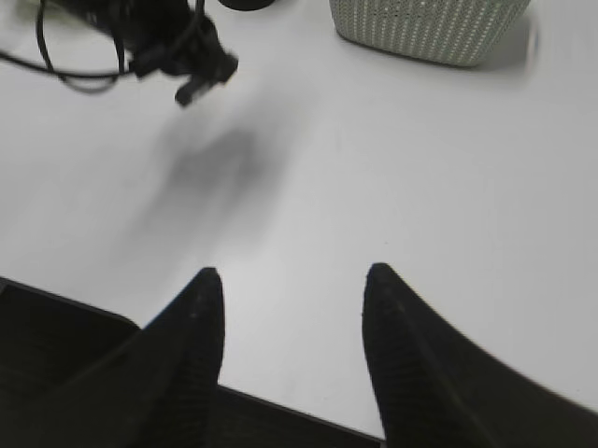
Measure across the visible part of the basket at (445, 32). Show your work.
Real size ≈ 15.7 cm
Edge pixels: (339, 33), (504, 33)
Size in the image = 504 − 339 = 165 px
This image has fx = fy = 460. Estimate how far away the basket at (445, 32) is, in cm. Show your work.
Distance from the camera = focal length × real size ÷ size in the image = 460 × 15.7 ÷ 165 = 43.8 cm
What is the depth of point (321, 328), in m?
0.319
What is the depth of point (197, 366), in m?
0.093
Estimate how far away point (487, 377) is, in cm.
7.2
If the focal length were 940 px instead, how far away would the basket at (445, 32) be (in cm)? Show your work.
Distance from the camera = focal length × real size ÷ size in the image = 940 × 15.7 ÷ 165 = 89.4 cm
